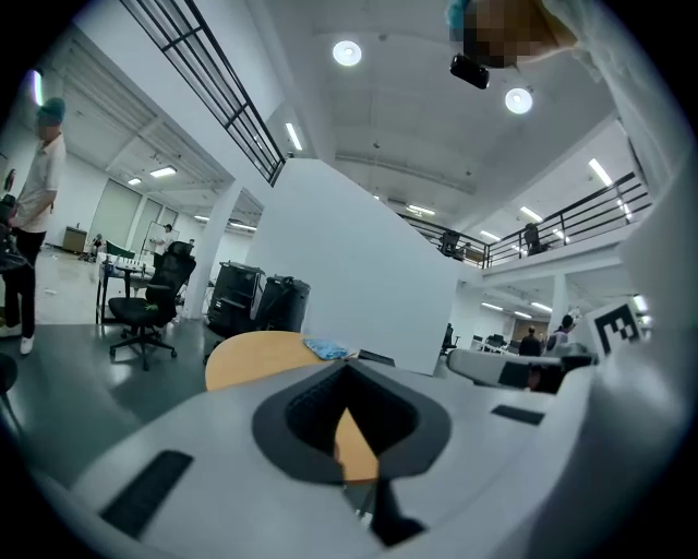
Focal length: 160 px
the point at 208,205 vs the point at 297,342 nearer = the point at 297,342
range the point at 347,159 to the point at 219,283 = 19.3 feet
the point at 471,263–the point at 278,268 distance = 17.8 feet
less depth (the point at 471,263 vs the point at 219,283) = the point at 219,283
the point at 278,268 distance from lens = 9.0 feet
